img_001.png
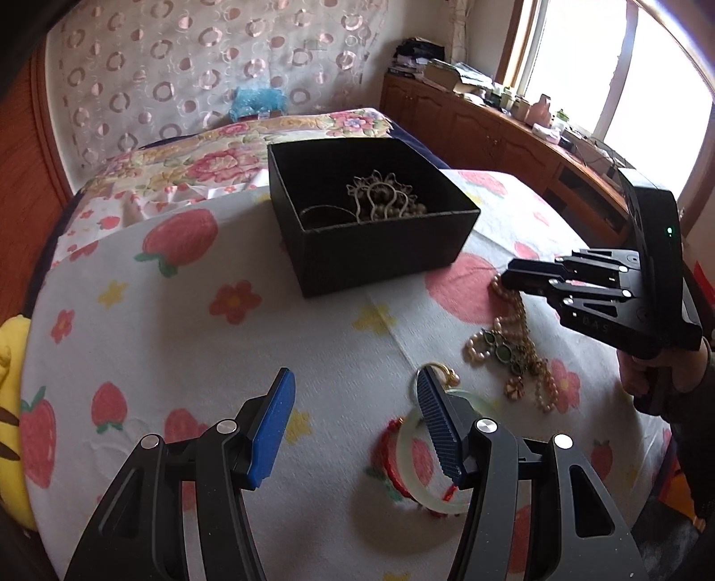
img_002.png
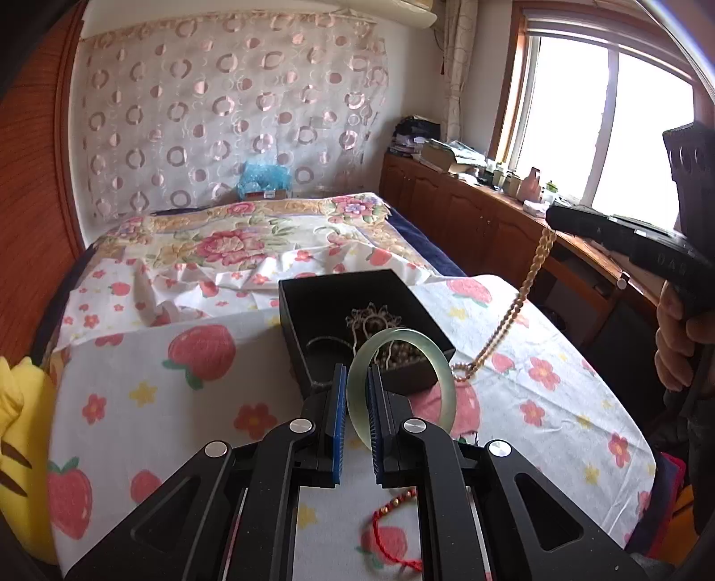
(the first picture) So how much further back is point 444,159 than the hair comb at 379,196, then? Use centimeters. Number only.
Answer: 126.9
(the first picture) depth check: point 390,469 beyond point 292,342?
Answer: no
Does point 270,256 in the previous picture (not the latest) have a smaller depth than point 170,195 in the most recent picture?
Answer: yes
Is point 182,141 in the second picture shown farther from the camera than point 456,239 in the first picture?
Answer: yes
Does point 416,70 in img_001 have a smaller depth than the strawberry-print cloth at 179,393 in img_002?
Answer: no
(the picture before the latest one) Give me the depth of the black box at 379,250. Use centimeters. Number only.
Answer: 16.5
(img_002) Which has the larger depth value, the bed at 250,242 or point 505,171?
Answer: point 505,171
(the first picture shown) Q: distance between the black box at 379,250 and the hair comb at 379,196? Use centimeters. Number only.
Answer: 9.2
